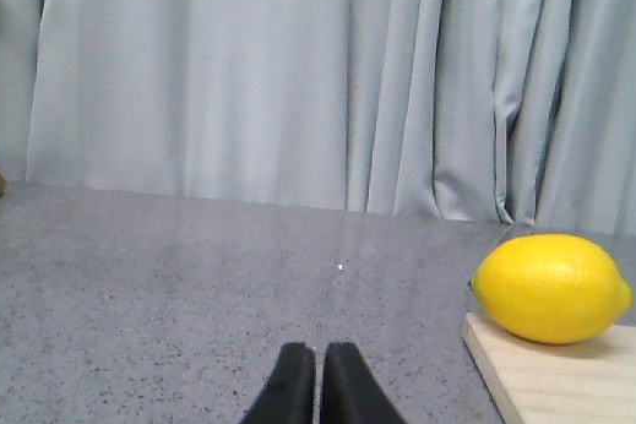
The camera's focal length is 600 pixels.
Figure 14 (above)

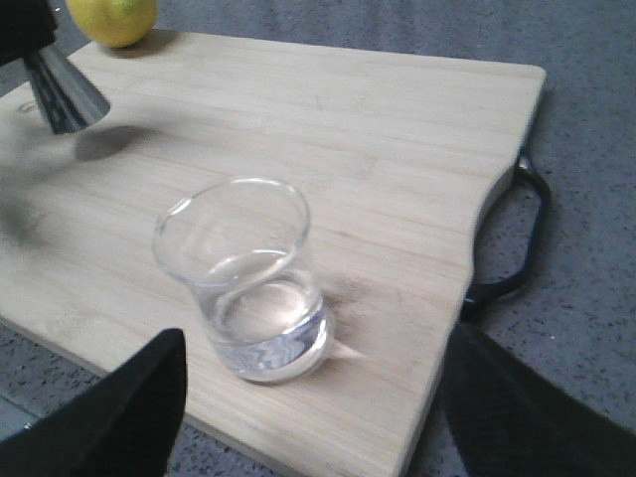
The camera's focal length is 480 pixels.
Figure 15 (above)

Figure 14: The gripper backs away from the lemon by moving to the left.
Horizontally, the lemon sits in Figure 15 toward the left.
